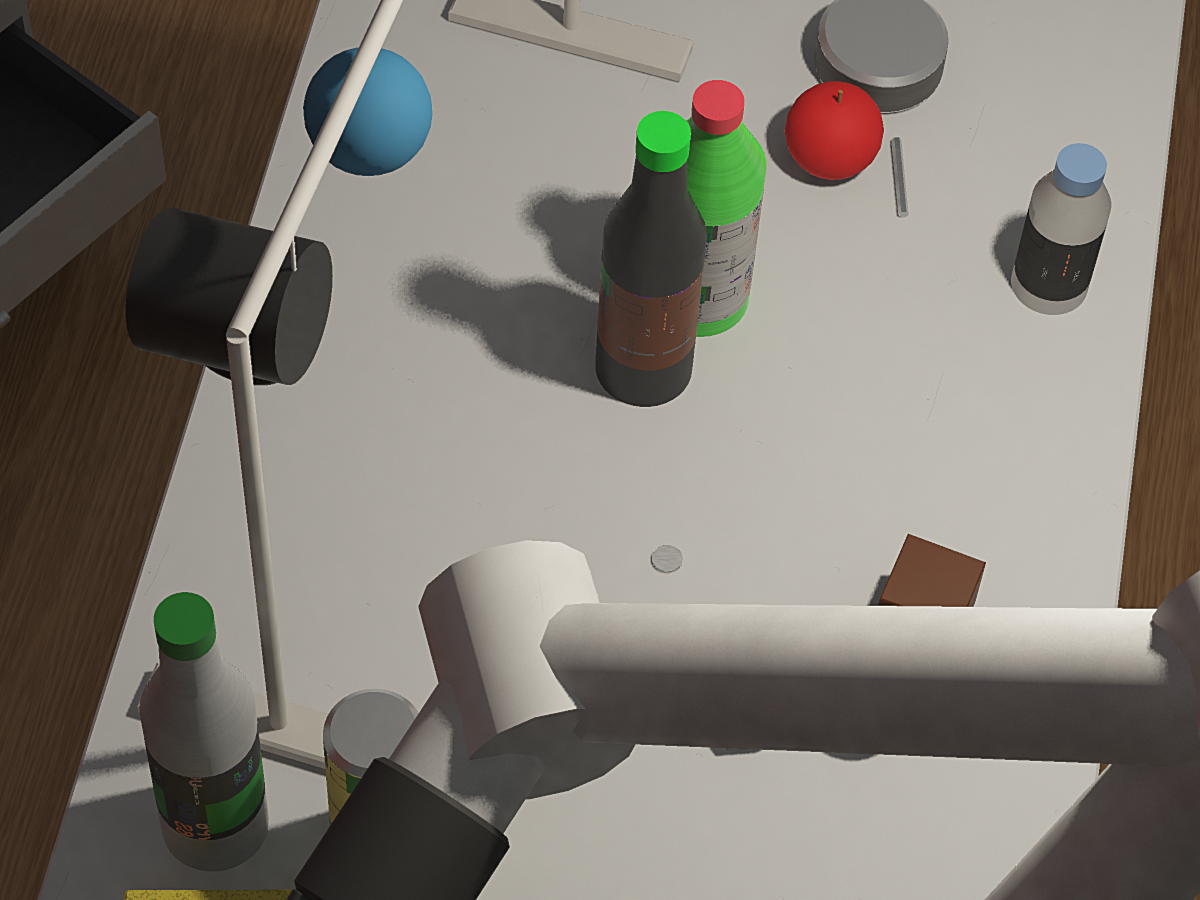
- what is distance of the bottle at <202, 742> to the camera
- 161 cm
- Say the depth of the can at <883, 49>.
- 202 cm
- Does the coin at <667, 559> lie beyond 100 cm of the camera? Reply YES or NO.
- YES
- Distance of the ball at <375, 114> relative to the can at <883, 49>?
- 57 cm
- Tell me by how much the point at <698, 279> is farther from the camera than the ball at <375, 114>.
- 28 cm
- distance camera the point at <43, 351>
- 300 cm
